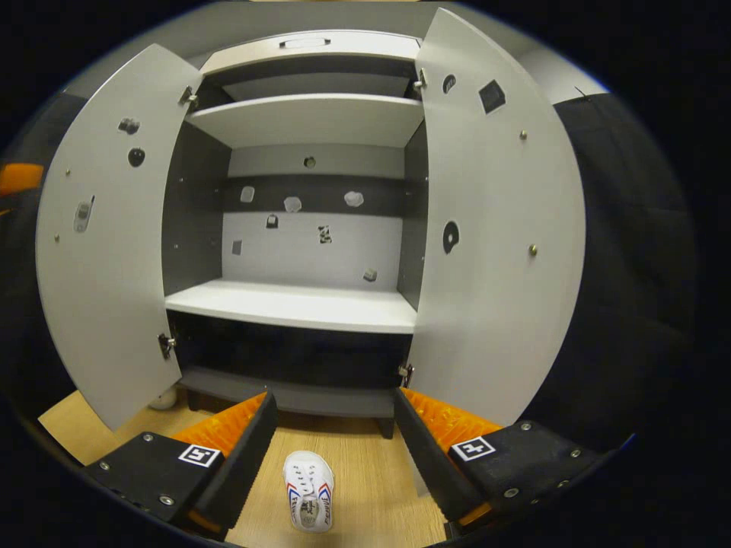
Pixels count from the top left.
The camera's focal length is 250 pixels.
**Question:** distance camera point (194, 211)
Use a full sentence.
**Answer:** The estimated depth of point (194, 211) from the camera is 0.449 metres.

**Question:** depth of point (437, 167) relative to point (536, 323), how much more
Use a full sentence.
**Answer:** In this image, point (437, 167) is behind point (536, 323) by roughly 0.190 metres.

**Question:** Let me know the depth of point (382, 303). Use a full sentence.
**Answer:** The camera is separated from point (382, 303) by 0.522 metres.

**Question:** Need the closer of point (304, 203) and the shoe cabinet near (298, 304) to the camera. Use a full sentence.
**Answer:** Looking at point (304, 203) and the shoe cabinet near (298, 304), the camera sits closer to the shoe cabinet near (298, 304).

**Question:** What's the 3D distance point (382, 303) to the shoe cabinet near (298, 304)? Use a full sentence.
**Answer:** Between point (382, 303) and the shoe cabinet near (298, 304), the distance is 0.179 metres.

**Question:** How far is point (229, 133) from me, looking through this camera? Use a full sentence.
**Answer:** Relative to the camera, point (229, 133) sits at a depth of 0.456 metres.

